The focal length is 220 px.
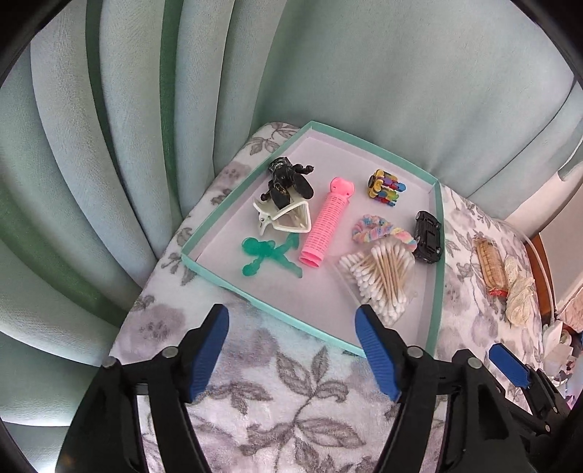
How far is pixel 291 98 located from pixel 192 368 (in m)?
0.369

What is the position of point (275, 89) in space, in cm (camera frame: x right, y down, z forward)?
(-2.4, -25.8, 29.2)

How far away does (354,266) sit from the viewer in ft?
0.629

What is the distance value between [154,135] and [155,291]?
0.133m

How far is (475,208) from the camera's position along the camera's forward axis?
32.0 centimetres

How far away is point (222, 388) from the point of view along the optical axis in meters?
0.141

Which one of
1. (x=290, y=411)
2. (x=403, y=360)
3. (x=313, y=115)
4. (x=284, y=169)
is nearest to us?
(x=403, y=360)

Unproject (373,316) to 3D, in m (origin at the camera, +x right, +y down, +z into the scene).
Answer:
(0.038, 0.031, 0.095)

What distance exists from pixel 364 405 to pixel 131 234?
24.5 cm

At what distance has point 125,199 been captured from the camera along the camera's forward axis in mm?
141

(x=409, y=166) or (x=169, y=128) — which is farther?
(x=409, y=166)

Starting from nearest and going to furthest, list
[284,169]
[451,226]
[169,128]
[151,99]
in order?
[151,99] → [169,128] → [284,169] → [451,226]

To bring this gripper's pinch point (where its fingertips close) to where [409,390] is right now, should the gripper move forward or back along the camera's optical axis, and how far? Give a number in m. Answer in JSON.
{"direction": "back", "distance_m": 0.078}

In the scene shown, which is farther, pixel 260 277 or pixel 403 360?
pixel 260 277

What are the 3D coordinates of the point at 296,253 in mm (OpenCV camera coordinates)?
(6, 3, 211)

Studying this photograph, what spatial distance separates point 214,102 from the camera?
0.167 metres

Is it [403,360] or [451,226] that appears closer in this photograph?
[403,360]

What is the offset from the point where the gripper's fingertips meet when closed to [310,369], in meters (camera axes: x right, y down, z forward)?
(0.017, 0.061, 0.028)

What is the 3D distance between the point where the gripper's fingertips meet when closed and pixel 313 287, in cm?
6.9

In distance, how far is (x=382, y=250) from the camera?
0.195 metres

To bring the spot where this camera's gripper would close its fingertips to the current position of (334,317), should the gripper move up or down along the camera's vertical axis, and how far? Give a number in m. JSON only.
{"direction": "down", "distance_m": 0.024}

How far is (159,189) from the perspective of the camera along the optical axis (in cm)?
16.5

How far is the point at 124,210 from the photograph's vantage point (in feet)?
0.459

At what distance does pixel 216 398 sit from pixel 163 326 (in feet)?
0.242

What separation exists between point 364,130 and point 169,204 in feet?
0.982

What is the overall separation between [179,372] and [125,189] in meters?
0.154

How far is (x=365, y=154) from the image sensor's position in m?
0.322
